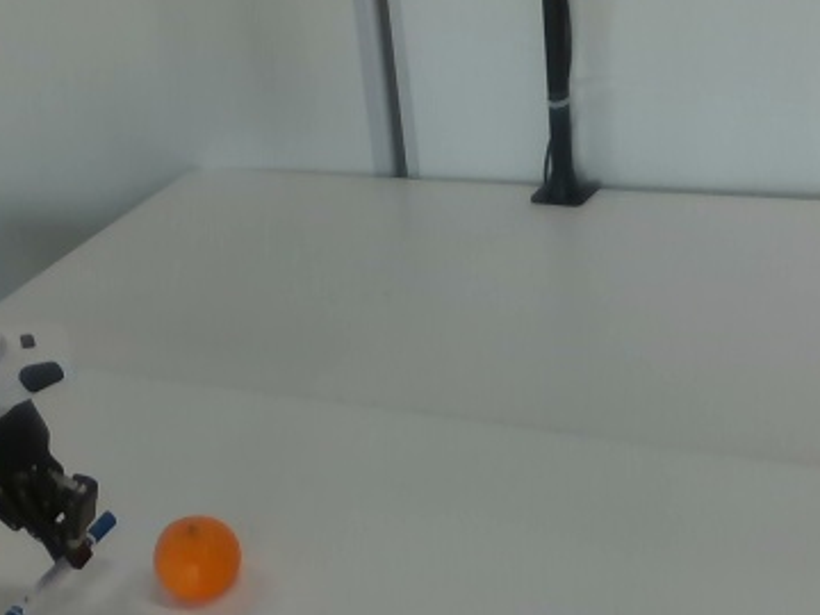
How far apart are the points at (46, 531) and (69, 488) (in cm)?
8.7
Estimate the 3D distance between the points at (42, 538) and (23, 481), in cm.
7.5
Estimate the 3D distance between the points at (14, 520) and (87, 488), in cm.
10.1
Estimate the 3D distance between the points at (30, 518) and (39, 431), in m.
0.10
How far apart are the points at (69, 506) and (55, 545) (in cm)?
8.8
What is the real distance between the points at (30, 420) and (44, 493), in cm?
6.6
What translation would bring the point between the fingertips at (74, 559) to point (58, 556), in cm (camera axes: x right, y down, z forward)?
-1.3, -0.2, -0.6
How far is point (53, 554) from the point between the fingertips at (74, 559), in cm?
1.9
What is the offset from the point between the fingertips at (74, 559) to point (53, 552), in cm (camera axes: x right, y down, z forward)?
-1.6, -0.7, -1.1
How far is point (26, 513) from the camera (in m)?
1.17
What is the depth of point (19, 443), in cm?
109.7
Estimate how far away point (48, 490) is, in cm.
113.1
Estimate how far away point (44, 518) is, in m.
1.15
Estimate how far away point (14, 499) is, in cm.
115.8
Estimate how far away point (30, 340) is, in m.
1.08
